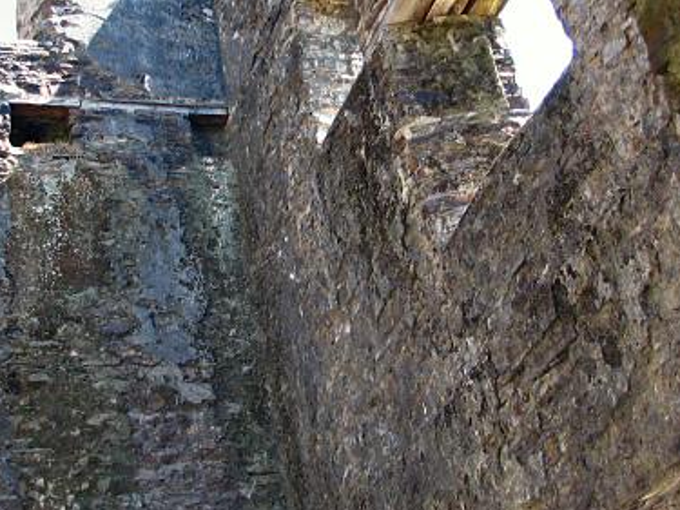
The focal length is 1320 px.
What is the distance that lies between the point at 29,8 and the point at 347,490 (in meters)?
3.53

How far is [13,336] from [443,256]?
2.52 m

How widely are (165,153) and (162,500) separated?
1924 mm

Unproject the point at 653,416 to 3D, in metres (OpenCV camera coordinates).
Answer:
(0.83, 0.42, 3.57)

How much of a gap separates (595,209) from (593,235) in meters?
0.07

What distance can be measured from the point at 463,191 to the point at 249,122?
7.42ft

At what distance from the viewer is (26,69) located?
7.02m

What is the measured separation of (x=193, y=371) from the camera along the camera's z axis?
646 cm

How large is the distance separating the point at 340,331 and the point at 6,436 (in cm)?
166

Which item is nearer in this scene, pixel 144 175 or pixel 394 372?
pixel 394 372

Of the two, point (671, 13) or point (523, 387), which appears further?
point (523, 387)

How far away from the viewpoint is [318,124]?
5.95 meters

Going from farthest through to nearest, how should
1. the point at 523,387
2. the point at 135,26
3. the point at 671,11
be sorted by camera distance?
the point at 135,26, the point at 523,387, the point at 671,11

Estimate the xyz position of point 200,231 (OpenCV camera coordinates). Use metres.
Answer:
(-0.73, -0.12, 6.87)

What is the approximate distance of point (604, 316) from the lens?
3.80 metres

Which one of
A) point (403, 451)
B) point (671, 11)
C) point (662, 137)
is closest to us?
point (671, 11)

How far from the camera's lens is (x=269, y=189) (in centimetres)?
651

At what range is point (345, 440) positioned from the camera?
18.3ft

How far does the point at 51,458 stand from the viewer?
6046 millimetres

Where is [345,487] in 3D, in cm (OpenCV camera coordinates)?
(2, 96, 555)

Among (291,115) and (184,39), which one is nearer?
(291,115)

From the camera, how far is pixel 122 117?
23.2 ft

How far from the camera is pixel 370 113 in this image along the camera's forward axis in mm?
5289
